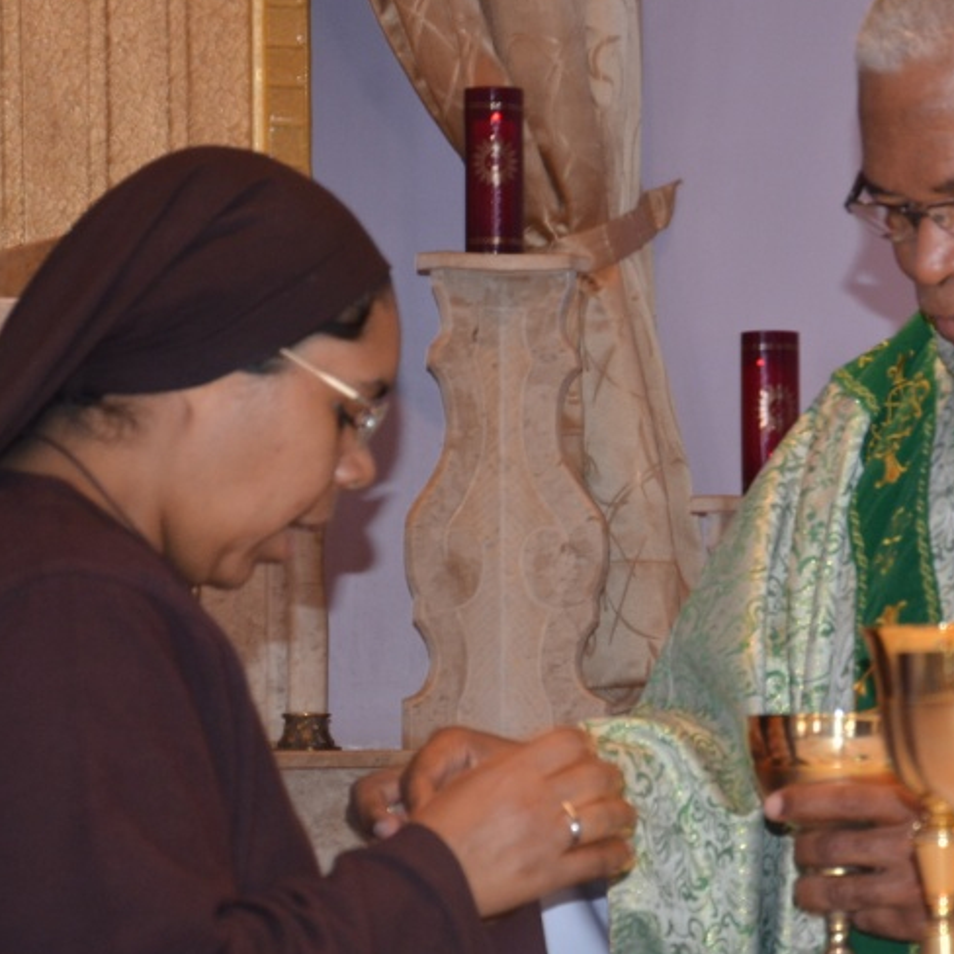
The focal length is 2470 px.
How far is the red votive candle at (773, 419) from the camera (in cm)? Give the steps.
Endpoints: (748, 331), (748, 490)
True span ≈ 31.7 cm
Apparent span = 490 − 331 = 159 px
Distance = focal length × true span ÷ apparent span = 2470 × 31.7 ÷ 159 = 492.4 cm
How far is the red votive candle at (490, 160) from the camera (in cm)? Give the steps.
Endpoints: (494, 85), (493, 253)
True span ≈ 32.7 cm
Apparent span = √((494 − 493)² + (253 − 85)²) = 168 px
Distance = focal length × true span ÷ apparent span = 2470 × 32.7 ÷ 168 = 480.8 cm
